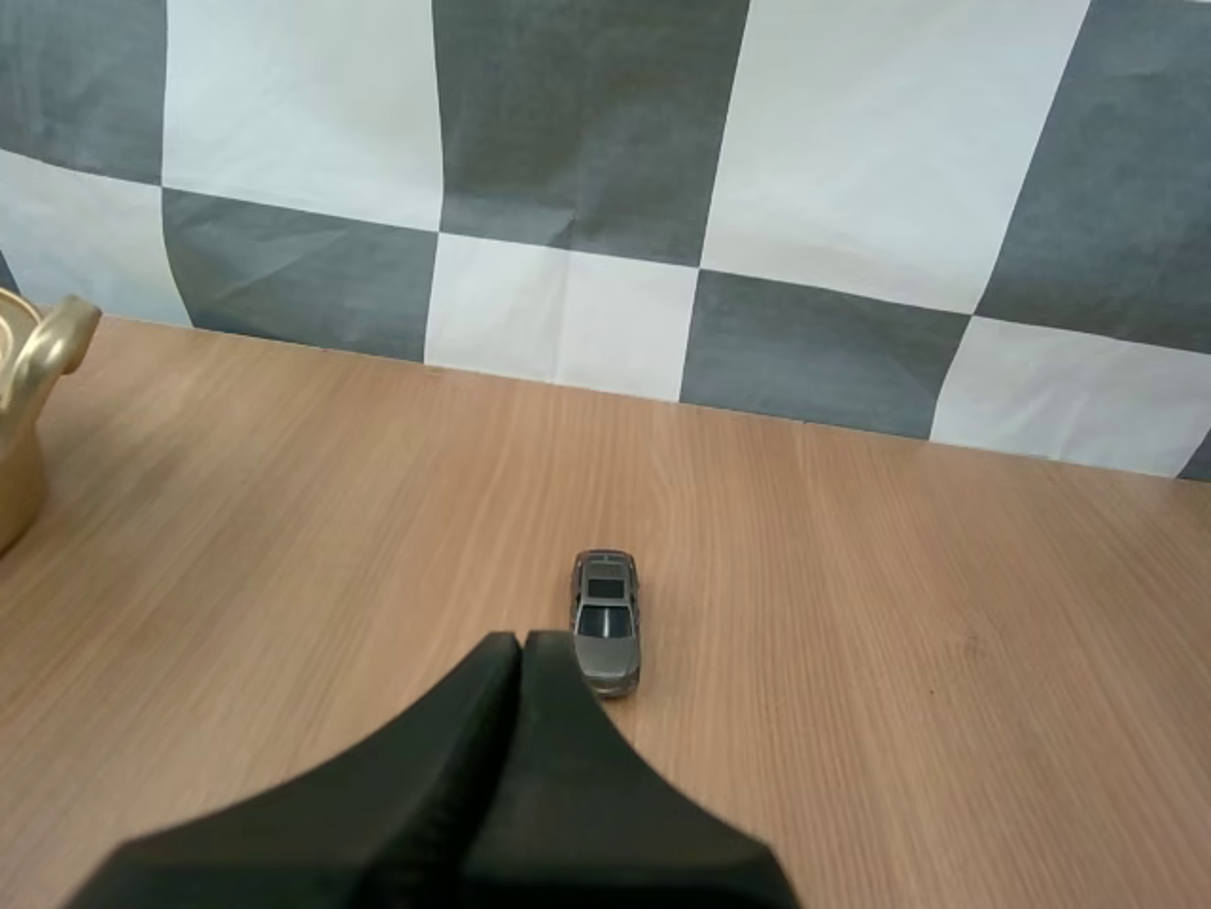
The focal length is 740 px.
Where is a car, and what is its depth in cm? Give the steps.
Pixel: (602, 572)
Edges: (572, 624), (638, 622)
Size in the image = √((638 − 572)² + (624 − 622)²) = 66 px
Real size ≈ 2.4 cm
Depth = focal length × real size ÷ size in the image = 740 × 2.4 ÷ 66 = 26.9 cm
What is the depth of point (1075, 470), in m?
0.44
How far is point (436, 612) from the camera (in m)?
0.29
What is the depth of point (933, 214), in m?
0.39
